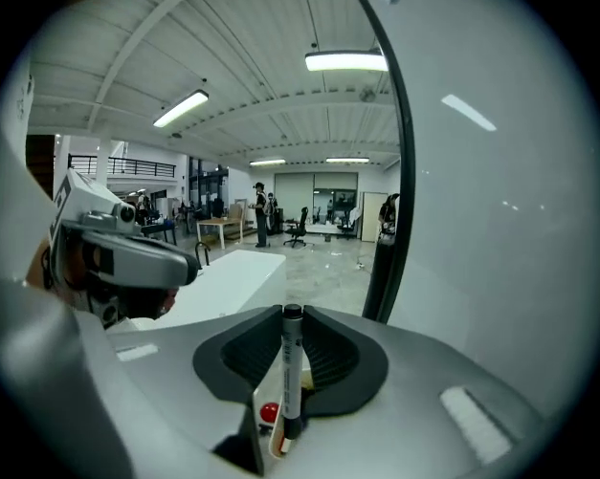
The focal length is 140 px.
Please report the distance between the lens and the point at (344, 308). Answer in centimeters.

Around 171.7 centimeters

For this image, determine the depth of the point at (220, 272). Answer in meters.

Around 1.286 meters

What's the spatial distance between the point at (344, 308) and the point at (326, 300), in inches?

Around 10.7 inches

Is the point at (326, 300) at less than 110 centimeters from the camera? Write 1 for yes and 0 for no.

0

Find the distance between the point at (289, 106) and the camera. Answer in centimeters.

Around 175.3 centimeters

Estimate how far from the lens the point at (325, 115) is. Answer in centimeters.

Around 223.0 centimeters

